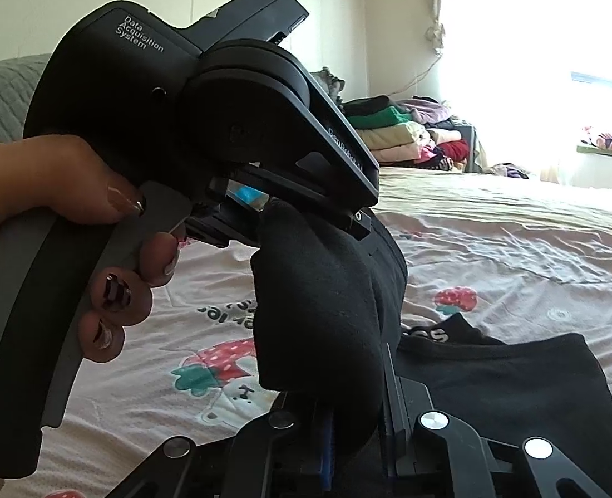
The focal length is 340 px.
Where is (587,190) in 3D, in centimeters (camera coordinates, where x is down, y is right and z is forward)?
(-30.4, 129.3, 117.7)

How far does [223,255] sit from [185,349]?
0.895 feet

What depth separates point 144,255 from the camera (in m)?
0.097

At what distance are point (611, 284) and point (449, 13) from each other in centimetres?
281.4

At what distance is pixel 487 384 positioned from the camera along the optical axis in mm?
248

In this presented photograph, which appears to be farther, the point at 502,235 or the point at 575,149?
the point at 575,149

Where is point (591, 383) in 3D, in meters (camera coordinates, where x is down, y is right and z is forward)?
(0.113, 0.237, 0.195)

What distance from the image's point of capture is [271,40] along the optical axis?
0.370ft

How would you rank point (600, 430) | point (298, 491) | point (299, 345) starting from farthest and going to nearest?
point (600, 430) → point (299, 345) → point (298, 491)

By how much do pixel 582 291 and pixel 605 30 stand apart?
10.317 ft

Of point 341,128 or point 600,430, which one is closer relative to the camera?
point 341,128

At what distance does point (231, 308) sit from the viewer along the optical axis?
43.8 centimetres

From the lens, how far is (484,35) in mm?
2119

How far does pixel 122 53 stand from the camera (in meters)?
0.064

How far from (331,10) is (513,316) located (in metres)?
2.620

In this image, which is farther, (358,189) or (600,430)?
(600,430)

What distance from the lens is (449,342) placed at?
1.035 feet

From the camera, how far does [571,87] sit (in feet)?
6.444

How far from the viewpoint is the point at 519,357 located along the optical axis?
0.864ft

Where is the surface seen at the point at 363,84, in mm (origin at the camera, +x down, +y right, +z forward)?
(-1450, 462, 2733)

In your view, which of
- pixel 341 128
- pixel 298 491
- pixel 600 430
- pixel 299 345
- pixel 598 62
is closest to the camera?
pixel 298 491

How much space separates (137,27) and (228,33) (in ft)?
0.114

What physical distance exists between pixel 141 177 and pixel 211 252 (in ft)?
1.858
